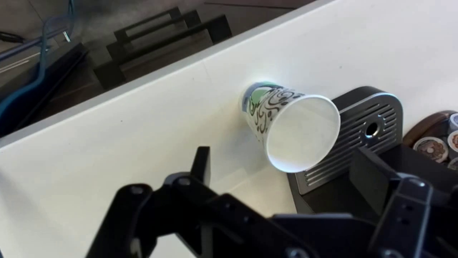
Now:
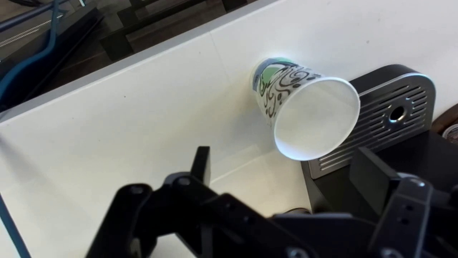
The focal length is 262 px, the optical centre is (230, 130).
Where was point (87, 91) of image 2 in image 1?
[85, 117]
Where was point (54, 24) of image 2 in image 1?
[43, 57]
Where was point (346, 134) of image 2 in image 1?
[329, 148]
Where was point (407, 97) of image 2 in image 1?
[379, 114]
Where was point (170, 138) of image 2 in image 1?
[164, 160]
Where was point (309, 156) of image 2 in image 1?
[299, 168]
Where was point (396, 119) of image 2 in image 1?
[371, 134]
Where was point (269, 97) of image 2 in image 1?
[260, 115]
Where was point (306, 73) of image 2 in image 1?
[291, 93]
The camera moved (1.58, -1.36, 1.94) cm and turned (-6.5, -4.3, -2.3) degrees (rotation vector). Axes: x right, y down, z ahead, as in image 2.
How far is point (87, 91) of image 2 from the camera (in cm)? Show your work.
In image 1: (85, 117)
Lens distortion: small
Without the rotation = (85, 117) rotated by (6.5, 4.3, 2.3) degrees = (109, 83)
Parallax in x = 109 - 87 = 22 px
Pixels from centre = 109 - 230 = -121 px
Depth = (focal length * move right - pixels from centre * move ahead) / parallax = (262 * 1.58 - (-121) * 1.94) / 22 = (413.96 - (-234.74)) / 22 = 648.7 / 22 = 29.5 cm
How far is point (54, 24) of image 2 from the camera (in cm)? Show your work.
In image 1: (43, 57)
Lens distortion: small
Without the rotation = (43, 57) rotated by (6.5, 4.3, 2.3) degrees = (68, 21)
Parallax in x = 68 - 54 = 14 px
Pixels from centre = 68 - 230 = -162 px
Depth = (focal length * move right - pixels from centre * move ahead) / parallax = (262 * 1.58 - (-162) * 1.94) / 14 = (413.96 - (-314.28)) / 14 = 728.24 / 14 = 52.0 cm
